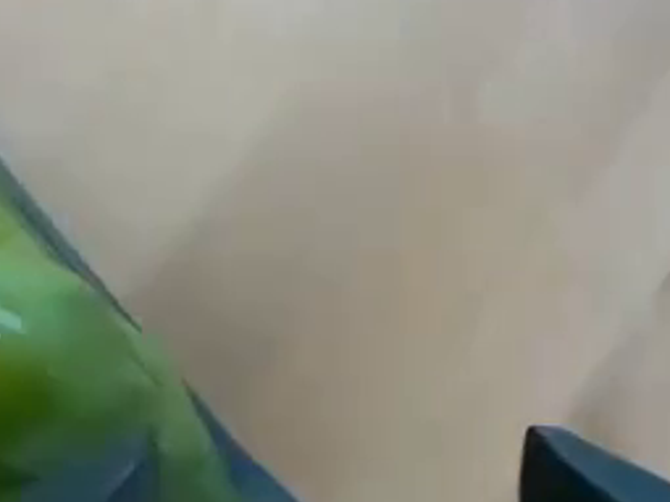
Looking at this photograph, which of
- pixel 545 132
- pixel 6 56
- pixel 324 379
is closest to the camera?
pixel 6 56

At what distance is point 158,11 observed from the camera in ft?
0.89

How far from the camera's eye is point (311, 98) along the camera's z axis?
0.28 meters

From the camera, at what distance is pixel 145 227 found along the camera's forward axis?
0.882 feet

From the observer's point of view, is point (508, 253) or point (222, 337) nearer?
point (222, 337)

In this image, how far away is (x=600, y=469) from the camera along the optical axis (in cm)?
8.8

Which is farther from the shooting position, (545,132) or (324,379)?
(545,132)

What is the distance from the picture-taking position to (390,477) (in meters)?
0.29

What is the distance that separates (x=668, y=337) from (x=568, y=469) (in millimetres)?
252

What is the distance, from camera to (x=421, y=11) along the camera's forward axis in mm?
297

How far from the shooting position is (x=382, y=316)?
29.0 cm

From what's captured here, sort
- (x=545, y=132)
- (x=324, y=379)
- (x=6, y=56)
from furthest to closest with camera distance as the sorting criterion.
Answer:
(x=545, y=132)
(x=324, y=379)
(x=6, y=56)

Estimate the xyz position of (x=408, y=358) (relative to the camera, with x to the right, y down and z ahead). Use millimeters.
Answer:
(24, 37, 292)

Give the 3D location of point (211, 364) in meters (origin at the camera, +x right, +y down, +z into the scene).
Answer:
(-0.041, 0.037, 0.274)

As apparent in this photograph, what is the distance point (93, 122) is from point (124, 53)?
24mm

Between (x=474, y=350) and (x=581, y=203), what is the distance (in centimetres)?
6.5

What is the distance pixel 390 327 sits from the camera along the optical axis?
29.1cm

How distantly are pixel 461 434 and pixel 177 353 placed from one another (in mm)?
102

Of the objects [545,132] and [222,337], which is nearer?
[222,337]

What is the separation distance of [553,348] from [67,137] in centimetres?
18.0

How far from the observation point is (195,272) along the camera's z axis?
0.27 meters

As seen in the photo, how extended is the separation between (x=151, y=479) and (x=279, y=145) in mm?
191

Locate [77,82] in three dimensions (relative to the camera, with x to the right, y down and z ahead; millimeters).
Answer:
(-81, -53, 264)
